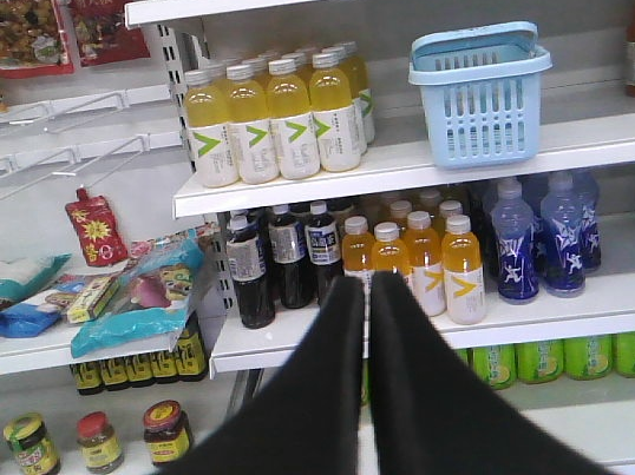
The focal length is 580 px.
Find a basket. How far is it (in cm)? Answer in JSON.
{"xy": [482, 109], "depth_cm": 81.3}
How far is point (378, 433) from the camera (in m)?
0.103
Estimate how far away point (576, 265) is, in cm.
101.5
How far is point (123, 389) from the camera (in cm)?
115.7
